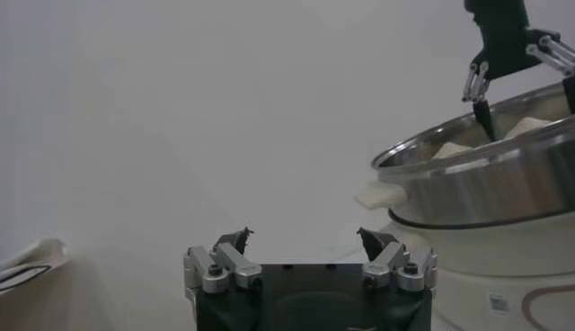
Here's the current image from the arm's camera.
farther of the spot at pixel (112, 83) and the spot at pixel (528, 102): spot at pixel (112, 83)
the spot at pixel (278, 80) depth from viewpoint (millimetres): 640
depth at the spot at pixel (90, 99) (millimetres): 589
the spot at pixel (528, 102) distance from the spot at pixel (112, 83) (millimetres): 723
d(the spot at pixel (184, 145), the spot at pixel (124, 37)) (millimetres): 242
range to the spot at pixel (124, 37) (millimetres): 586
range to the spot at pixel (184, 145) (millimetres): 625
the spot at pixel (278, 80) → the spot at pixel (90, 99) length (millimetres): 383
